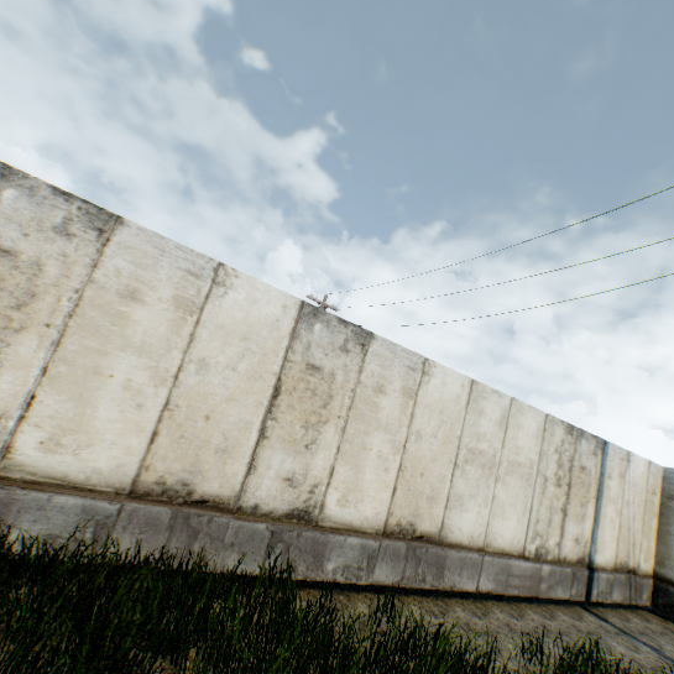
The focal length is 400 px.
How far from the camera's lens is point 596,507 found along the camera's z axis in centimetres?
915

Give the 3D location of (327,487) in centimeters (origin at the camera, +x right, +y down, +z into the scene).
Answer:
(-13, 219, 574)

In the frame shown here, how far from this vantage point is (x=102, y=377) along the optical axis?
4485 millimetres

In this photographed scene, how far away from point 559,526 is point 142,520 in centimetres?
828

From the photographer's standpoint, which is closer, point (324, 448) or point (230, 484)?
point (230, 484)

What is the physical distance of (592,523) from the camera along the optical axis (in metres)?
9.03

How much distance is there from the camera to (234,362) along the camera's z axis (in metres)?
5.20

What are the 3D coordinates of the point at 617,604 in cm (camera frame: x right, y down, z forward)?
(729, 693, 991)

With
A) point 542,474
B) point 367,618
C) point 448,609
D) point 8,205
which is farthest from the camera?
point 542,474

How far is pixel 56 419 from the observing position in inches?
168

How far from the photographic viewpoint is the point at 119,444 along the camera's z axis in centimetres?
453

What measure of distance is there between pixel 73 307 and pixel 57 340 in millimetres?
384

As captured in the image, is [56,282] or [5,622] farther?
[56,282]

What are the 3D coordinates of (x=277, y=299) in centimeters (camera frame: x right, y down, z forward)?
(-81, -51, 553)

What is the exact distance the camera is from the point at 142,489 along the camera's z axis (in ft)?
15.1

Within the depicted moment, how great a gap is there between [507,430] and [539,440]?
1085 millimetres

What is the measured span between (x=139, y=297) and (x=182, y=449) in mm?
1868

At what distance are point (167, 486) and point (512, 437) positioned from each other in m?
6.31

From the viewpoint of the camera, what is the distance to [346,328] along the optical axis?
238 inches

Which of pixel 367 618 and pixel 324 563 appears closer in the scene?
pixel 367 618

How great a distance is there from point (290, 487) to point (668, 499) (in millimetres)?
11324

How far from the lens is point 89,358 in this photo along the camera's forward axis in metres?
4.44

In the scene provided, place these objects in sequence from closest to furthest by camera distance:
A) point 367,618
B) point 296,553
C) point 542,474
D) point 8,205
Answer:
point 8,205 < point 367,618 < point 296,553 < point 542,474
